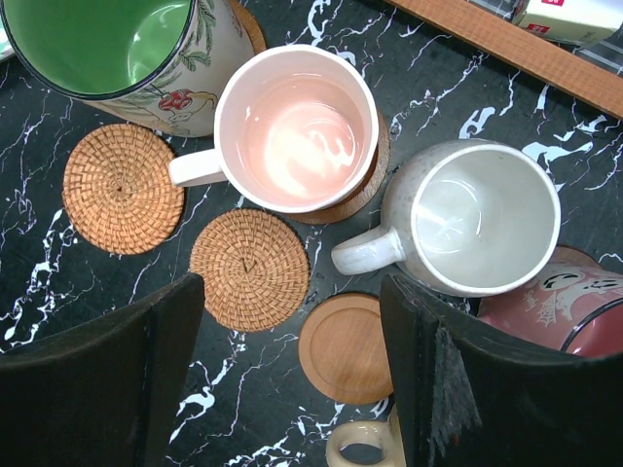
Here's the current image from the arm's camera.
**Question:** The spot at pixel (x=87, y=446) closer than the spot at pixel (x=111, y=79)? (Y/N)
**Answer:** Y.

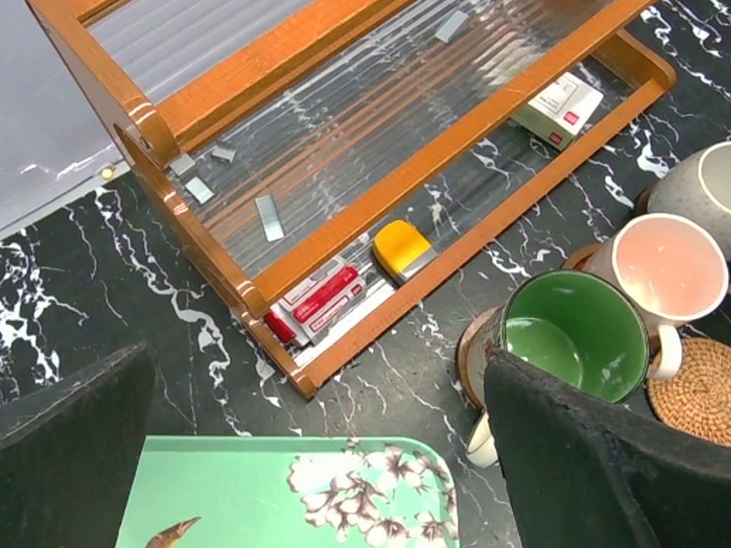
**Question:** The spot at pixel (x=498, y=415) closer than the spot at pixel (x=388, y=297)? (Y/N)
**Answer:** Y.

